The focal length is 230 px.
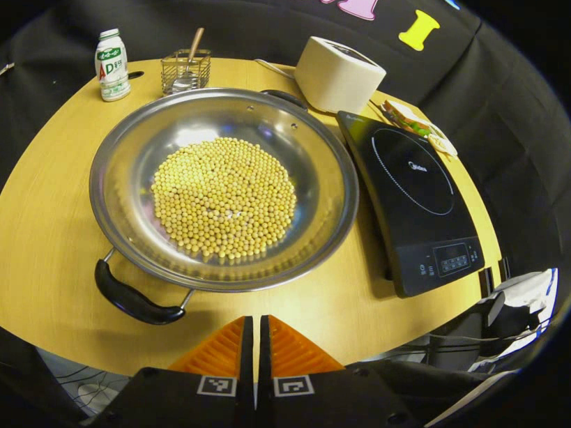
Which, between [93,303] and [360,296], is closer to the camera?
[93,303]

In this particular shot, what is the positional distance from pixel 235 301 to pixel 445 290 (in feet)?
1.157

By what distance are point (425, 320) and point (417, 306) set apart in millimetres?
36

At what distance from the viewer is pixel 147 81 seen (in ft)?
1.172

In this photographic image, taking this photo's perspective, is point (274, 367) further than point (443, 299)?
No

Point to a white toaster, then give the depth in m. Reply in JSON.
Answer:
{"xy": [339, 73], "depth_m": 0.333}

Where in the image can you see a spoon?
(194, 45)

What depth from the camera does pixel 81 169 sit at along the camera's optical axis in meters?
0.214

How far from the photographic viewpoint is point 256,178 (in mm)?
278

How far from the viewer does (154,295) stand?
0.602ft

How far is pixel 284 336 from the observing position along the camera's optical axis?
109 millimetres

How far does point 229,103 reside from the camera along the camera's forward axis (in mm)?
269

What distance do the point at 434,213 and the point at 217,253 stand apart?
12.27 inches

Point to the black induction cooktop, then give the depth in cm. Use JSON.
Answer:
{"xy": [410, 185], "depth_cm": 31.0}

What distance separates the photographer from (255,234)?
0.243 meters

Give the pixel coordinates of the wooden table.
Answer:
(40, 205)

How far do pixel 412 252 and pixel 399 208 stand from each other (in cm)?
6.9

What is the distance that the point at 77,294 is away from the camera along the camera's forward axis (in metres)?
0.147

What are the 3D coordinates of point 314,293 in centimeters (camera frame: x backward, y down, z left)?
(-23.9, 10.0, -3.4)

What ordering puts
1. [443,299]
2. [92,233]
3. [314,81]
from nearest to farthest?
[92,233]
[443,299]
[314,81]

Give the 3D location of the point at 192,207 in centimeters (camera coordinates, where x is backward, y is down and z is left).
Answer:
(-23.6, -0.9, 10.2)

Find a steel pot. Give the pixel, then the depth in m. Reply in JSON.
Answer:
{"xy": [316, 150], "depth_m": 0.279}

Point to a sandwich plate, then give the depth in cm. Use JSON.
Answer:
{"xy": [410, 118], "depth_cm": 47.5}
